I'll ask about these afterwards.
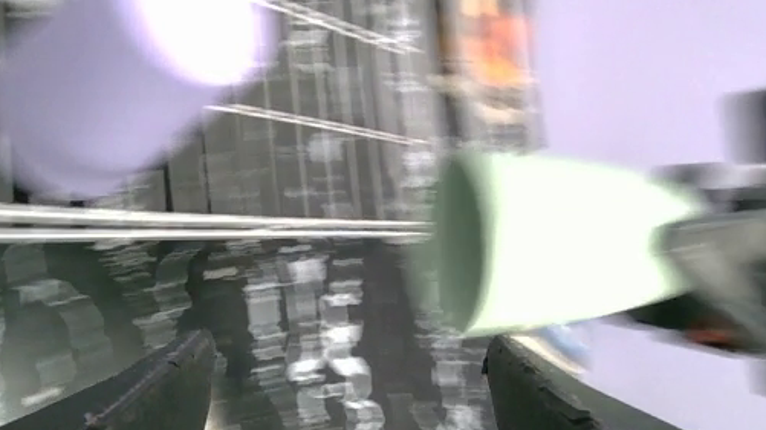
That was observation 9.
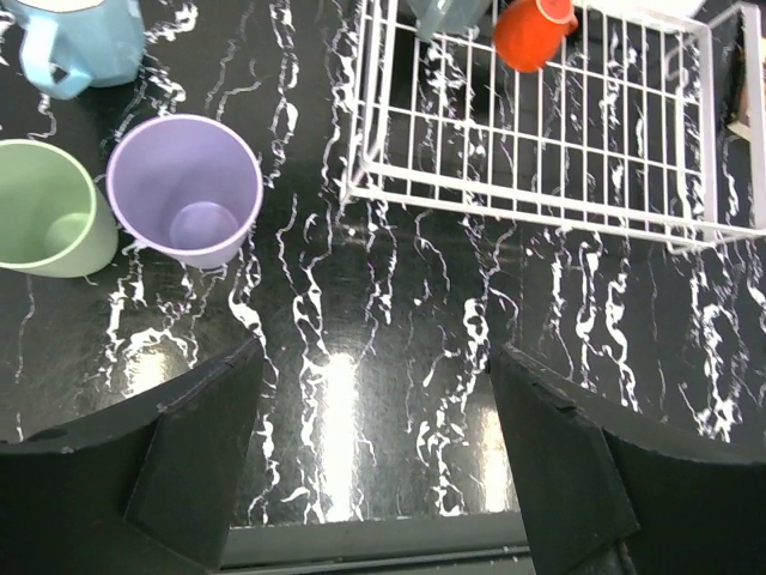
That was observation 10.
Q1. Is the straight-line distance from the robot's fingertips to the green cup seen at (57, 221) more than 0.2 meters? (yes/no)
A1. Yes.

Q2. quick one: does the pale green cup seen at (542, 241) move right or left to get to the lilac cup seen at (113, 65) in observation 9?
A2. Left.

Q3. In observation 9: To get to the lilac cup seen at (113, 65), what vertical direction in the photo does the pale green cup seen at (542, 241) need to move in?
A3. Up.

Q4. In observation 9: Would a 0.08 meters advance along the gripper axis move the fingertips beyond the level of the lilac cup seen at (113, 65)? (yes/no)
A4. No.

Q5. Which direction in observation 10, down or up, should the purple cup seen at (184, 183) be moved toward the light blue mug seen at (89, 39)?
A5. Up.

